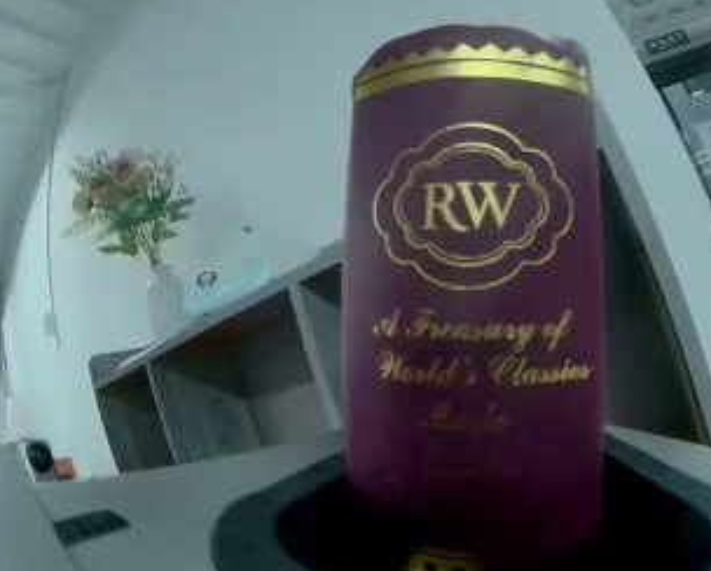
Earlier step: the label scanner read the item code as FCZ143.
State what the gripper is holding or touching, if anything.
It appears to be holding a purple book-like object with gold lettering, whose base sits against the dark part at the bottom of the view.
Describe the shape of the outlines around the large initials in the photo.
The outlines are rounded and scalloped, one nested inside the other.
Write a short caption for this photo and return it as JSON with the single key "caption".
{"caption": "A purple book-like object with gold lettering stands in front of a low shelf with a vase of flowers"}
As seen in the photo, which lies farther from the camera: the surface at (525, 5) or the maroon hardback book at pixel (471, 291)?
surface at (525, 5)
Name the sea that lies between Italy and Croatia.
The Adriatic Sea
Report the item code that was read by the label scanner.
The item code read by the scanner was FCZ143.
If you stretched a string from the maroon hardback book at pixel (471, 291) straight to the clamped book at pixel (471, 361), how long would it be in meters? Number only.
0.013
